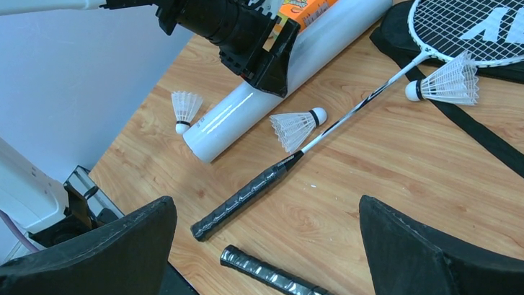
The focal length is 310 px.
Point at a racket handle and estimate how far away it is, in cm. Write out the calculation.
Location: (208, 225)
Edges: (194, 236), (302, 153)
Size in pixels = sqrt((302 - 194)**2 + (236 - 153)**2) = 136 px
True size ~ 19.8 cm
Depth = focal length * true size / size in pixels = 310 * 19.8 / 136 = 45.1 cm
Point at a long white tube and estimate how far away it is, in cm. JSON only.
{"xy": [359, 9], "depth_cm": 47.2}
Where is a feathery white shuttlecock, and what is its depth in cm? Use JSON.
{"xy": [295, 125], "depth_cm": 43.6}
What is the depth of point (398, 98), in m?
0.428
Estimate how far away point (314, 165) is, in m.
0.443
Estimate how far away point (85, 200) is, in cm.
50.3
